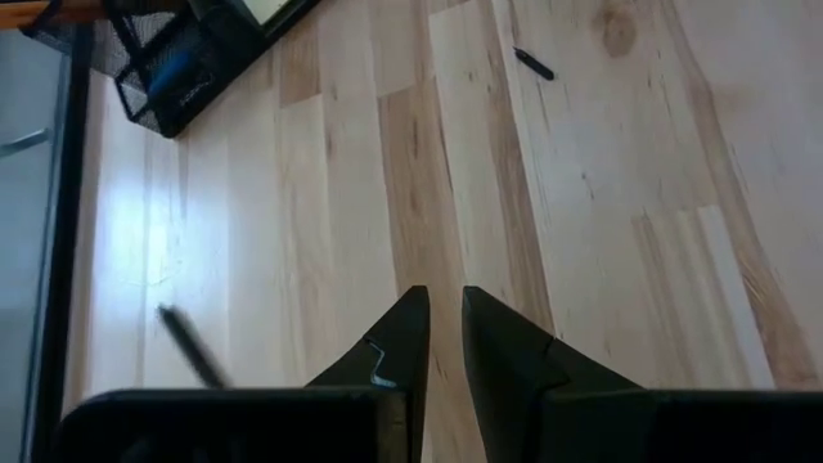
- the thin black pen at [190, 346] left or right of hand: Left.
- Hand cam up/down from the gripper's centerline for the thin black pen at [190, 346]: Down.
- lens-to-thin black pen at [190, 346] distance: 30.8 cm.
